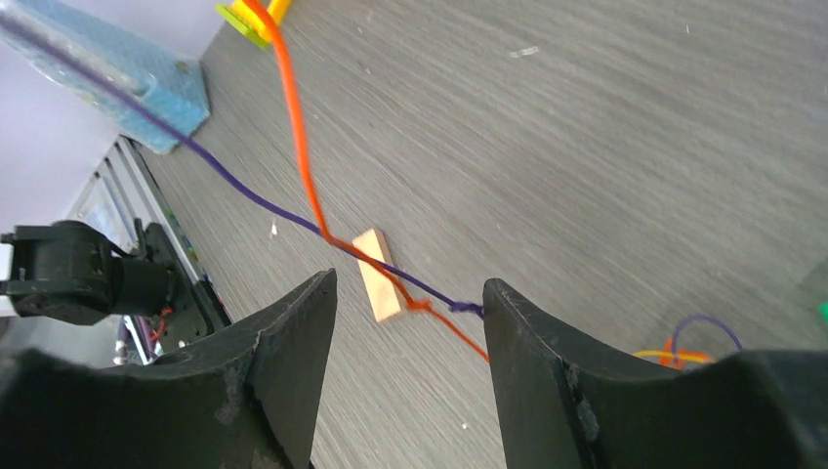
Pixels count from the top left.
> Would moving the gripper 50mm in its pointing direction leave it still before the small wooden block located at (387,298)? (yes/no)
yes
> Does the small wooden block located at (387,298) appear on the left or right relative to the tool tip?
left
